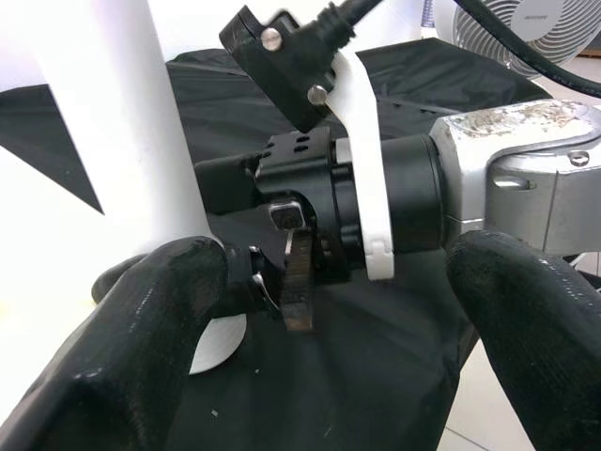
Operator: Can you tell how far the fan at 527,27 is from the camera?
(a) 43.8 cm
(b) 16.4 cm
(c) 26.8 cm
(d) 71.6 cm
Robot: a
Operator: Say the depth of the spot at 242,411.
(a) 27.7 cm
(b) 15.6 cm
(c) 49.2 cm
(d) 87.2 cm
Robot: b
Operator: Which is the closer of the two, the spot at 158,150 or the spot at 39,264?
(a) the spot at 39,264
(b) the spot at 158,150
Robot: b
